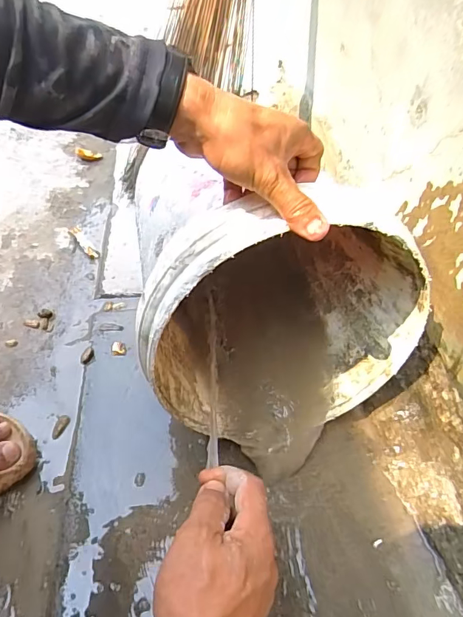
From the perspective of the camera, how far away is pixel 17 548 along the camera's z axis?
49.7cm

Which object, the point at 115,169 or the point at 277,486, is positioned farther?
the point at 115,169

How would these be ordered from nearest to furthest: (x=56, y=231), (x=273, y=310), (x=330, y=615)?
(x=330, y=615), (x=273, y=310), (x=56, y=231)

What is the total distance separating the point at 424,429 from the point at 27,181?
0.950 metres

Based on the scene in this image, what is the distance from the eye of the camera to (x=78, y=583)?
46.3 cm

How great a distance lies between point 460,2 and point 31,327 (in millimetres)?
696

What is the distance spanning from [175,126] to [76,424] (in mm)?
439

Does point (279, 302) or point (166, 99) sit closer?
point (166, 99)

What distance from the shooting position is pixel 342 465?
0.550 m

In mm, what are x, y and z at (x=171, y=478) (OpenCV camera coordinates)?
(-75, 209, 546)

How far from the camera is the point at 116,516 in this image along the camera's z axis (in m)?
0.512

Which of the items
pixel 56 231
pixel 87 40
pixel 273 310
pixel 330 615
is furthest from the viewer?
pixel 56 231

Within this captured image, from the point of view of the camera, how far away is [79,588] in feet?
1.512

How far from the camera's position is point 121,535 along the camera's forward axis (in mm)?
496

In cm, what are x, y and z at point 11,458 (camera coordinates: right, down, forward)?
(-26.8, 18.4, 54.0)

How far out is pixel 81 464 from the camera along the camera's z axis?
1.840ft

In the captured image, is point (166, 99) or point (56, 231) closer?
point (166, 99)

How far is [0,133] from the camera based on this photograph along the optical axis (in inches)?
44.05

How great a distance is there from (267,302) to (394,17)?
1.344 feet

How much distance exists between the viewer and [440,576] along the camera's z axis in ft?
1.515

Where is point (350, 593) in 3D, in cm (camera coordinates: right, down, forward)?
(12.2, 29.3, 45.5)

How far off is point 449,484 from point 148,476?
35.0 centimetres

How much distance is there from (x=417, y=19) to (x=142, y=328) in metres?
0.467
